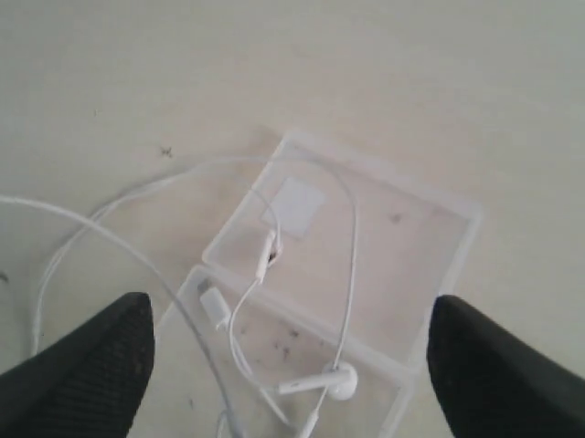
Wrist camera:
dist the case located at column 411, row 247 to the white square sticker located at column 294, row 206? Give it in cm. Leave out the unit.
6.5

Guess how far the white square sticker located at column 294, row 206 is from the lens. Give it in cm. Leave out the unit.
24.5

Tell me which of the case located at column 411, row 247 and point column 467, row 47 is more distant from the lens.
point column 467, row 47

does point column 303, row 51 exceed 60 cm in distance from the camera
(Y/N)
N

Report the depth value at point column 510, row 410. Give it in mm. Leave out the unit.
82

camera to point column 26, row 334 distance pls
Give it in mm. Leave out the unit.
219

